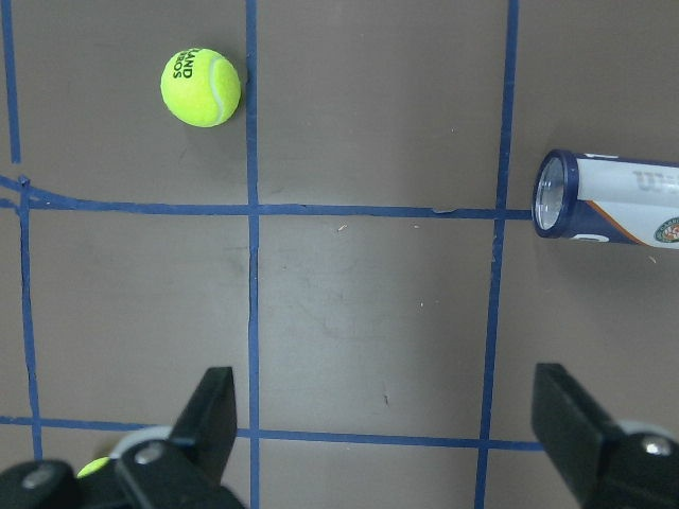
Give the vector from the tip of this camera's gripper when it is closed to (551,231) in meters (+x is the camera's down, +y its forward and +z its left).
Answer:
(-0.056, 0.260, -0.160)

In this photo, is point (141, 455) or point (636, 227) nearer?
point (141, 455)

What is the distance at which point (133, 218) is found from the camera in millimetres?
490

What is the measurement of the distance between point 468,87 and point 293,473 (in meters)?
0.427

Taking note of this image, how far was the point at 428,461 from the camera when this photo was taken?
0.516 meters

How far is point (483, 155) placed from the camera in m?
0.465

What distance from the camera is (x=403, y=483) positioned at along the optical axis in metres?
0.521

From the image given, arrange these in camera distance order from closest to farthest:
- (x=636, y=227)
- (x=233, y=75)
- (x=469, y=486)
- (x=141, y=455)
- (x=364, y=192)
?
(x=141, y=455) → (x=636, y=227) → (x=233, y=75) → (x=364, y=192) → (x=469, y=486)

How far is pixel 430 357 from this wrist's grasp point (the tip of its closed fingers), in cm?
35.3

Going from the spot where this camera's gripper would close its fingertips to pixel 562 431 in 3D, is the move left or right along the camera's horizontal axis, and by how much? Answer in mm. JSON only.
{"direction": "right", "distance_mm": 42}

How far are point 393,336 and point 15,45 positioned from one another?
0.459 meters

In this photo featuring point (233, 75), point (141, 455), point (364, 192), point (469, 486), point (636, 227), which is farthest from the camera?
point (469, 486)

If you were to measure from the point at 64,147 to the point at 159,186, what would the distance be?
100 mm

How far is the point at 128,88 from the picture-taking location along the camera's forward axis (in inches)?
18.52

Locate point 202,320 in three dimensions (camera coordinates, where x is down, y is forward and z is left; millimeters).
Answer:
(69, 503, 148)

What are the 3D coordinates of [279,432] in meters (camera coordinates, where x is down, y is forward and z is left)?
(0.188, 0.518, 0.072)

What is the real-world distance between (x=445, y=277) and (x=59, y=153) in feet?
1.295

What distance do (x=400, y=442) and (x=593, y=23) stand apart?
440 mm

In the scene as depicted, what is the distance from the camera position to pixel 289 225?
48.4cm

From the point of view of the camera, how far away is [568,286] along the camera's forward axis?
1.576 ft

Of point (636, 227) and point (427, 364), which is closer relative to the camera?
point (636, 227)

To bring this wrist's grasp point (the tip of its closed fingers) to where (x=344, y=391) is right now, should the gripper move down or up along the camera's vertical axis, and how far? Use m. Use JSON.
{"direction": "down", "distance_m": 0.104}

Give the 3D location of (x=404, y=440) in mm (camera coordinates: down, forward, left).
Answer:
(195, 513, -58)

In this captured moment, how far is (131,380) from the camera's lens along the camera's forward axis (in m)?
0.518

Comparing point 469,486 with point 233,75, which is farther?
point 469,486

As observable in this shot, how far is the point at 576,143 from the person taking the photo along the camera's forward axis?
18.10 inches

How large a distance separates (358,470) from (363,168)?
313 millimetres
